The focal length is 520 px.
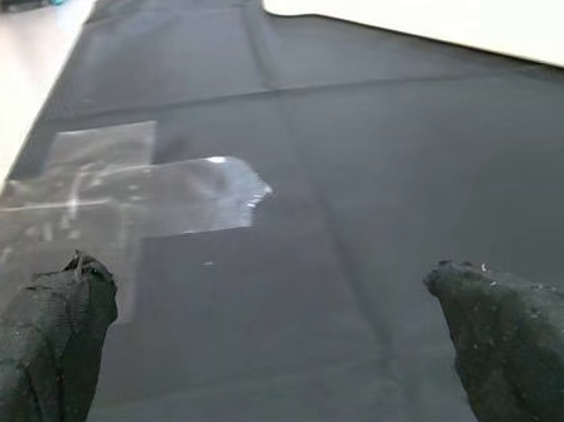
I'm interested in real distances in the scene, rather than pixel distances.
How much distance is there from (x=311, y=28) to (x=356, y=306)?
29.8cm

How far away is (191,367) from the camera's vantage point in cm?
19.2

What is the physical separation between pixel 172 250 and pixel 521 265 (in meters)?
0.16

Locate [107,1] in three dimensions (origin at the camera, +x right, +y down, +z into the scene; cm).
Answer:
(-18.7, -22.5, 53.4)

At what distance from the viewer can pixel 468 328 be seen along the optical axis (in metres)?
0.09

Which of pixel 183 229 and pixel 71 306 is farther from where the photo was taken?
pixel 183 229

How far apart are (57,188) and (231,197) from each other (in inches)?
3.83

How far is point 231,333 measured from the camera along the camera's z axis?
204 millimetres

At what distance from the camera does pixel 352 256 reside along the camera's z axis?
0.23 meters

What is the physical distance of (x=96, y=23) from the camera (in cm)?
48.4

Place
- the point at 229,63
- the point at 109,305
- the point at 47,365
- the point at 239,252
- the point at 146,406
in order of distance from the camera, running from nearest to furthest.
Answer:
1. the point at 47,365
2. the point at 109,305
3. the point at 146,406
4. the point at 239,252
5. the point at 229,63

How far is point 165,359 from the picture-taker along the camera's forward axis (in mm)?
194

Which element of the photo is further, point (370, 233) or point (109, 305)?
point (370, 233)

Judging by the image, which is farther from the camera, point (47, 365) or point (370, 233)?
point (370, 233)

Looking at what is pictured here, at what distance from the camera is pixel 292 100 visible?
0.34 m

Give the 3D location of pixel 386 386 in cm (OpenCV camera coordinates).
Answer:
(3.7, 6.3, 18.4)

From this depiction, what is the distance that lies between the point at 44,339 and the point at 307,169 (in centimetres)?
22.7

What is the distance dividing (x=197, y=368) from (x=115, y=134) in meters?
0.19

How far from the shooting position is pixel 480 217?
251 millimetres

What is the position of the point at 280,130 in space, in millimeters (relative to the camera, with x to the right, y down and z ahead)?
(-1, -50, 317)

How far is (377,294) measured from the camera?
0.22 m

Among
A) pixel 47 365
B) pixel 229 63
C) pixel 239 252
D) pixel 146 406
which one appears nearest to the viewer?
pixel 47 365
